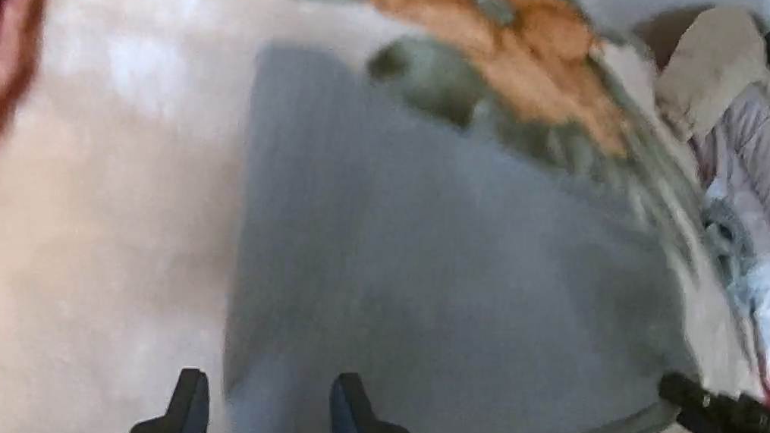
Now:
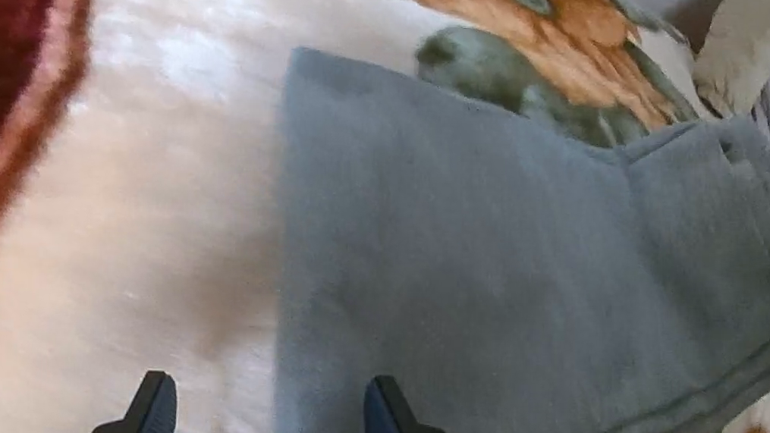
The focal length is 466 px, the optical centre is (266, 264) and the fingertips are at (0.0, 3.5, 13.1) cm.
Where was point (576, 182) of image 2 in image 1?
[516, 201]
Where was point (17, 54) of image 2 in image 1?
out of view
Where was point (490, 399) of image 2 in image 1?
[432, 404]
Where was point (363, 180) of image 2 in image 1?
[316, 191]
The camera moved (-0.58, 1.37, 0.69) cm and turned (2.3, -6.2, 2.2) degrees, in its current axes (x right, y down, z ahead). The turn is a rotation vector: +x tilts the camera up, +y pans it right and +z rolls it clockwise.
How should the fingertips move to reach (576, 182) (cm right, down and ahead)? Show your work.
Same point in image 1: (516, 201)
Lens distortion: too large to triangulate
Depth by eye ≈ 20.7 cm
Right of the camera ≈ 16.7 cm
Down from the camera ≈ -4.4 cm
Offset = (right, down, depth) - fingertips = (16.7, -4.4, 20.7) - (0.0, 3.5, 13.1) = (16.7, -7.9, 7.6) cm
If I closed now, would that point be between the fingertips? no
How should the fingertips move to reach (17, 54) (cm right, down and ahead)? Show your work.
Same point in image 1: out of view, so can't triangulate
Depth by eye ≈ 20.2 cm
Right of the camera ≈ -13.1 cm
Down from the camera ≈ -11.1 cm
Offset = (right, down, depth) - fingertips = (-13.1, -11.1, 20.2) - (0.0, 3.5, 13.1) = (-13.1, -14.6, 7.1) cm
If I closed now, would that point be between the fingertips? no
